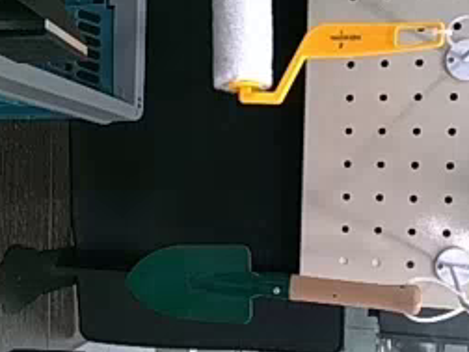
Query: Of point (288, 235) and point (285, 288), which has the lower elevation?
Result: Point (288, 235)
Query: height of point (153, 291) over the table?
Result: 0.119 m
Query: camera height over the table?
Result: 0.386 m
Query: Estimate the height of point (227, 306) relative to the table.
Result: 0.114 m
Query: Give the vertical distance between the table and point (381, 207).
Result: 0.029 m
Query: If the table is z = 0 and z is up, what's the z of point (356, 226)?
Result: 0.029 m
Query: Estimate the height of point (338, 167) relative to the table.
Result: 0.026 m
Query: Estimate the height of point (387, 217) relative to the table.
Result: 0.029 m
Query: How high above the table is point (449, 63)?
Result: 0.027 m
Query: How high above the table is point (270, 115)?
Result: 0.000 m
